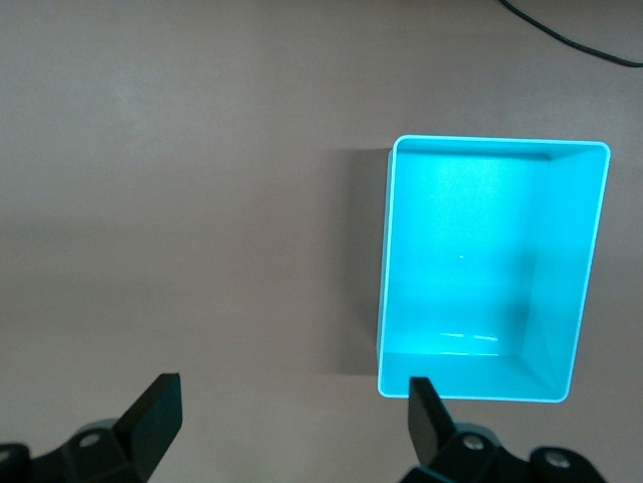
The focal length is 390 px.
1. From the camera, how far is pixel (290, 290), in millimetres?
569 millimetres
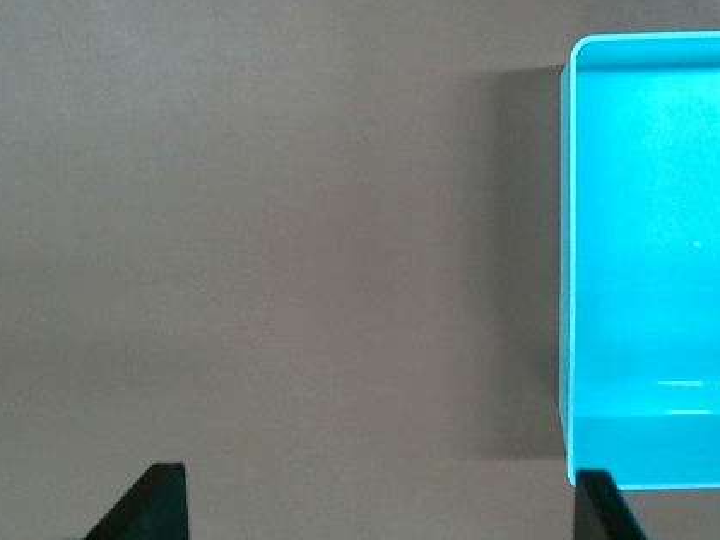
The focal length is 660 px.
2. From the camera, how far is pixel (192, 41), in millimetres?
541 millimetres
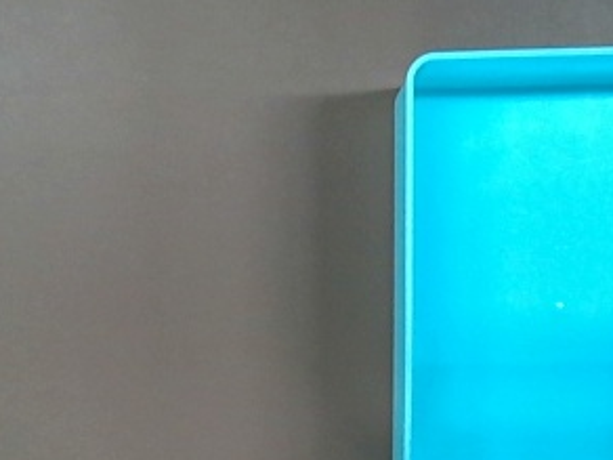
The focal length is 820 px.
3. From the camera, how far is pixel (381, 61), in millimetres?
549 millimetres
